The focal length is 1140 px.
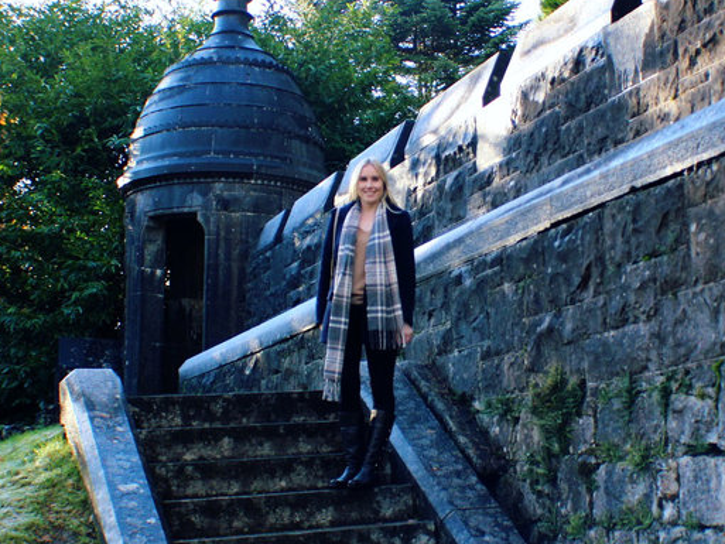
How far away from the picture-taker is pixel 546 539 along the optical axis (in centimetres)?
531

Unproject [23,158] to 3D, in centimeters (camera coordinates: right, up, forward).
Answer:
(-506, 170, 1769)

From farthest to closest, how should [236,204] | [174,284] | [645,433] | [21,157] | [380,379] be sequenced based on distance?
[21,157]
[174,284]
[236,204]
[380,379]
[645,433]

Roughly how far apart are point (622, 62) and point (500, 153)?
1.27 meters

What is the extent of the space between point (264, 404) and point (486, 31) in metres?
29.1

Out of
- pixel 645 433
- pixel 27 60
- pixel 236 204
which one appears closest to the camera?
pixel 645 433

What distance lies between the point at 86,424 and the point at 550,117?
114 inches

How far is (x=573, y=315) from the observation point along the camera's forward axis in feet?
17.4

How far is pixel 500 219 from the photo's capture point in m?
6.00

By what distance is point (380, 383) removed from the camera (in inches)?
220

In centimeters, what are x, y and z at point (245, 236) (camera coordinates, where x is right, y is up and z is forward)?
(-122, 37, 1219)

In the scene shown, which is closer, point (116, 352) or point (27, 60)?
point (116, 352)

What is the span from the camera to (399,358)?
708 cm

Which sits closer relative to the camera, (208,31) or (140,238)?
(140,238)

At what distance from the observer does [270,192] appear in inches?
487

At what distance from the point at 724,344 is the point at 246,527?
2452 mm

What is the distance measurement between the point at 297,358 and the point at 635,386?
3652 millimetres

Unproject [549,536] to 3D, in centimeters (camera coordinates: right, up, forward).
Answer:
(87, -124, 529)

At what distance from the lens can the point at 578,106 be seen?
5815 mm

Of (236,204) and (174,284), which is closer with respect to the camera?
(236,204)

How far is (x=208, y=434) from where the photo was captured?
6.11 metres

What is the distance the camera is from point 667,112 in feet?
16.6

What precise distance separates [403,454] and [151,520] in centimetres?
136
